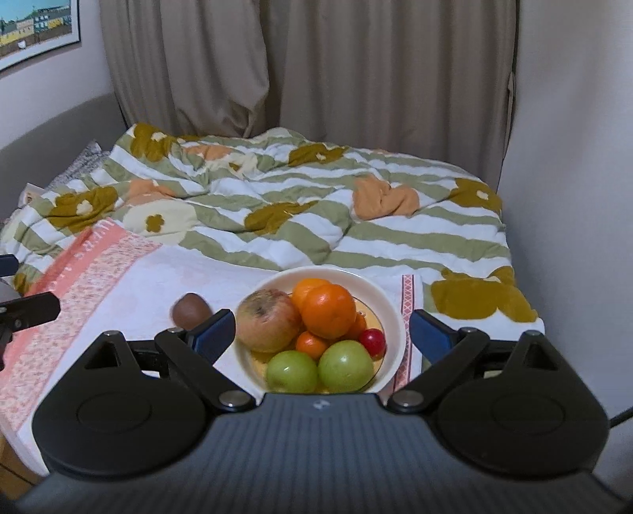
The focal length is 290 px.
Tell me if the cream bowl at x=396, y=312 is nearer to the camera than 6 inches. No.
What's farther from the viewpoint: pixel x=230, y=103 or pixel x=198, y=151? Pixel x=230, y=103.
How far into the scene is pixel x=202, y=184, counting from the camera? 40.3 inches.
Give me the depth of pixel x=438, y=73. 42.2 inches.
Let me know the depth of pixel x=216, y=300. 15.6 inches.
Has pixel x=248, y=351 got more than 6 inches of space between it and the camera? Yes.
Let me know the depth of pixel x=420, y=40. 39.2 inches.
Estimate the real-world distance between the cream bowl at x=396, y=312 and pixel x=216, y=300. 9.7 inches.
